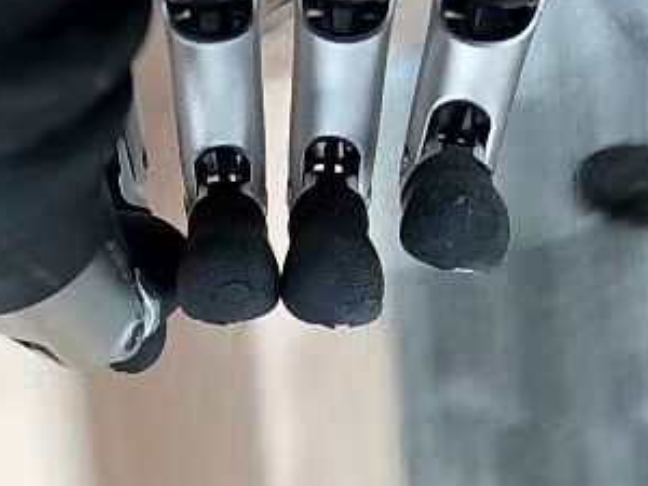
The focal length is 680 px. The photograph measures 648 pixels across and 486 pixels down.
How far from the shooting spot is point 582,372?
696 millimetres

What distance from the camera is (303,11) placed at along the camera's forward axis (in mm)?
123

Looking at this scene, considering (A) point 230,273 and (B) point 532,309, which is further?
(B) point 532,309

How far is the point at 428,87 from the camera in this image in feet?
0.456

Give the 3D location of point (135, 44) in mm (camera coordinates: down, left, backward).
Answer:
(-20, 19, -67)

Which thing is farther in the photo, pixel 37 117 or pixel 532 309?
pixel 532 309

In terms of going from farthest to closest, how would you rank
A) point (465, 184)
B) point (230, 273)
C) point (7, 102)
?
point (465, 184) → point (230, 273) → point (7, 102)

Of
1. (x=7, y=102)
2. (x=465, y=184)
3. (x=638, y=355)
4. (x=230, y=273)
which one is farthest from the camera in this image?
(x=638, y=355)

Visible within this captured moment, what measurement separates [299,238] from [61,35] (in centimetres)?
7.4

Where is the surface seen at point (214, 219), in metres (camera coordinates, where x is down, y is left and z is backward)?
(-0.004, 0.019, -0.116)

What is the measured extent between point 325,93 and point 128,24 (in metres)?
0.071

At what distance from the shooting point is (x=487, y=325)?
703mm

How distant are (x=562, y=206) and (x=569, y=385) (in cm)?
17.0

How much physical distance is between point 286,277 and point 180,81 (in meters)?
0.040

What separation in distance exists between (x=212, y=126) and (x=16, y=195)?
0.061 metres

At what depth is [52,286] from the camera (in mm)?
86

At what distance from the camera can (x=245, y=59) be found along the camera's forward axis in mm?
122

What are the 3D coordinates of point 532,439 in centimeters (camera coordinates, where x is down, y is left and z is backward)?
(18.8, -19.4, -69.2)

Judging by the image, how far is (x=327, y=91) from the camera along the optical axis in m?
0.132

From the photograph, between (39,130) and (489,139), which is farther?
(489,139)

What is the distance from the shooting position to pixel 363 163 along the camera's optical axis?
5.63 inches

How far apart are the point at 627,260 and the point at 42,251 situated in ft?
2.274

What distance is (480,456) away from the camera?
27.18 inches
